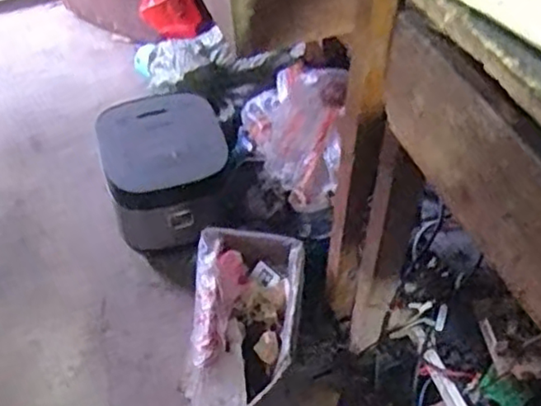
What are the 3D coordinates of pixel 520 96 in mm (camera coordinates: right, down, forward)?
(165, -71, 452)

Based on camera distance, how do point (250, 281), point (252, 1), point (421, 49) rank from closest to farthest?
point (421, 49) < point (252, 1) < point (250, 281)

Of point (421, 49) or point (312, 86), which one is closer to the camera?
point (421, 49)

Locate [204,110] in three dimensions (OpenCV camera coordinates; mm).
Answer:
(-138, -188, 1314)

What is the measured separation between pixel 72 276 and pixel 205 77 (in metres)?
0.536

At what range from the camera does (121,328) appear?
4.054 ft

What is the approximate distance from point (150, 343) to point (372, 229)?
1.698 ft

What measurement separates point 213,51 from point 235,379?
2.460 ft

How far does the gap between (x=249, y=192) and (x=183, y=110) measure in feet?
0.733

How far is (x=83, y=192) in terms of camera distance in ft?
5.011

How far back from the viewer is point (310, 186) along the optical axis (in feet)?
4.111

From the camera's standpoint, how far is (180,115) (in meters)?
1.339

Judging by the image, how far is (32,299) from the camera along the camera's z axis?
4.191ft

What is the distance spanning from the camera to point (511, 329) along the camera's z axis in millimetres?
865

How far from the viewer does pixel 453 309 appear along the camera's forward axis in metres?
0.931

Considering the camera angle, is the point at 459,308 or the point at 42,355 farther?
the point at 42,355

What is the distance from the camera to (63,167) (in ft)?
5.325

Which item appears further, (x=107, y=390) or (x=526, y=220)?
(x=107, y=390)

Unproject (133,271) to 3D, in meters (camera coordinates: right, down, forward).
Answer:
(-0.293, 0.145, 1.326)

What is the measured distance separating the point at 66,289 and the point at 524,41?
3.501 feet

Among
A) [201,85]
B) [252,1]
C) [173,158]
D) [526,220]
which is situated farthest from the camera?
[201,85]

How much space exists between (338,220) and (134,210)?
0.446 meters

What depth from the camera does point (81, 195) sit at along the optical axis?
151.3 centimetres
